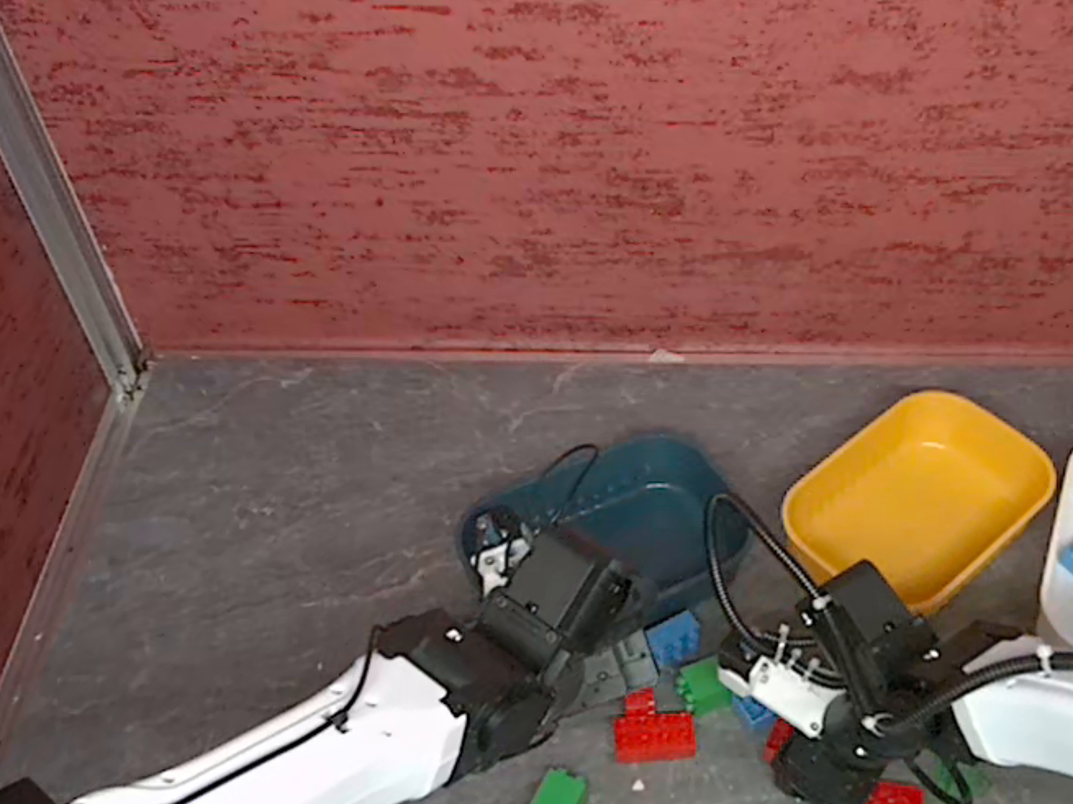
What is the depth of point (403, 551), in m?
1.09
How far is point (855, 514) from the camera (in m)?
1.12
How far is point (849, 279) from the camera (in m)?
1.19
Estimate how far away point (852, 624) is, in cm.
77.0
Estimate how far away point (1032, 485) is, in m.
1.08
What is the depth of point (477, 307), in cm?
122.3
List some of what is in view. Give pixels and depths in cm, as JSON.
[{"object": "blue lego near teal bin", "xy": [675, 641], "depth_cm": 100.3}, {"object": "green lego near teal bin", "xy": [698, 690], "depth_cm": 97.4}, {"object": "red lego flat near bin", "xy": [646, 732], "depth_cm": 95.5}, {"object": "dark teal plastic bin", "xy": [662, 506], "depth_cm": 111.3}, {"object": "yellow plastic bin", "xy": [921, 495], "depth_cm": 111.5}]
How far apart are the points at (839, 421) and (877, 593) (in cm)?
44.6
